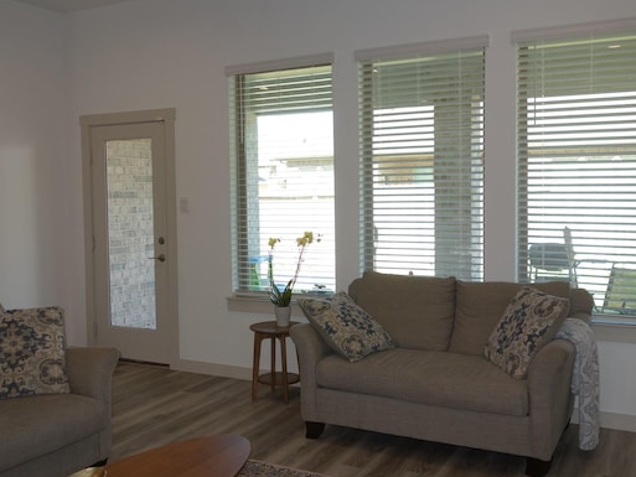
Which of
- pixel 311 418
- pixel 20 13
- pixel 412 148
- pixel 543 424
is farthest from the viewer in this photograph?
pixel 20 13

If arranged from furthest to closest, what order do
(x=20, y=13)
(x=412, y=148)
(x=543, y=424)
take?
1. (x=20, y=13)
2. (x=412, y=148)
3. (x=543, y=424)

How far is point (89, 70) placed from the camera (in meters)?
5.89

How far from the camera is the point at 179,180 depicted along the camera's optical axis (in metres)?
5.51

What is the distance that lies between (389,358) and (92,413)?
1651mm

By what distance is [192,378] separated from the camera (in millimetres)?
5336

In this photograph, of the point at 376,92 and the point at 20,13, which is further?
the point at 20,13

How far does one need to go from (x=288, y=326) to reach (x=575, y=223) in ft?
6.57

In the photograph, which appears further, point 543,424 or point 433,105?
point 433,105

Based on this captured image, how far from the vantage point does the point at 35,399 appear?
3186 millimetres

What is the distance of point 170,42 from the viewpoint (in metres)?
5.49

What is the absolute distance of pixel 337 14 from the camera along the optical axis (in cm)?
480

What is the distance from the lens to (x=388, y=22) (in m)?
4.64

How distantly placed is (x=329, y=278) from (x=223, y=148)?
1352 millimetres

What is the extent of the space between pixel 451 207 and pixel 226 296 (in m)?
1.95

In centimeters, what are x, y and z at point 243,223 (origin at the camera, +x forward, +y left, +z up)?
(532, 60, 12)

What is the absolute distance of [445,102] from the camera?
452 cm

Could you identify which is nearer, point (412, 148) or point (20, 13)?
point (412, 148)

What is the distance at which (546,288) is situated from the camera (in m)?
3.96

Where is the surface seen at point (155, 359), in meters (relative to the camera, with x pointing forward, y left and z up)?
(5.74, 1.41, -1.05)

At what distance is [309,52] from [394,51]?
0.68m

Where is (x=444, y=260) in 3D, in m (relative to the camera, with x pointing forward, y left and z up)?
(4.59, -0.86, -0.15)

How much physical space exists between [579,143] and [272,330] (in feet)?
7.63
